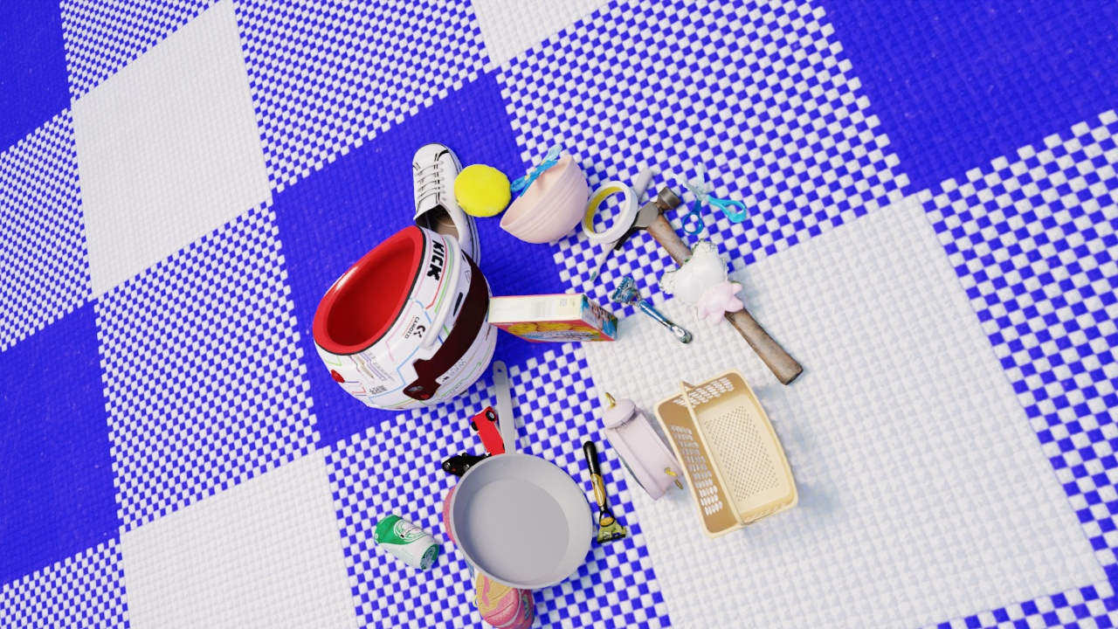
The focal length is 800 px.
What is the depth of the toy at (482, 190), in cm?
128.8
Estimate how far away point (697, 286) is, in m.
1.07
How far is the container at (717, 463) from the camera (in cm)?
100.0
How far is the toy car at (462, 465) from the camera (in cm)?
121.1
